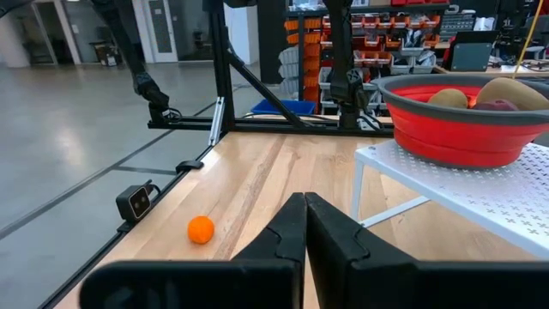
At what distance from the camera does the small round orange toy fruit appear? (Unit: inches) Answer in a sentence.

That's 16.4 in.

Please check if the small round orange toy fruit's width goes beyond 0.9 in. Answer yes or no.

Yes.

